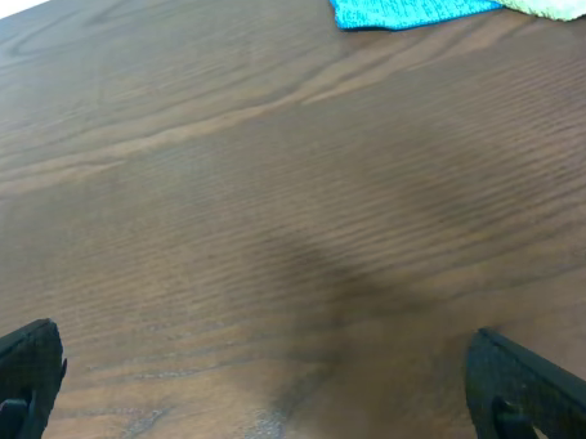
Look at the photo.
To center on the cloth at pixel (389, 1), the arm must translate right.
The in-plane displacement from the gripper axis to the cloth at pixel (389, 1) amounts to 10 centimetres right and 8 centimetres up.
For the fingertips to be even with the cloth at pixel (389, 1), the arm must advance 30 centimetres.
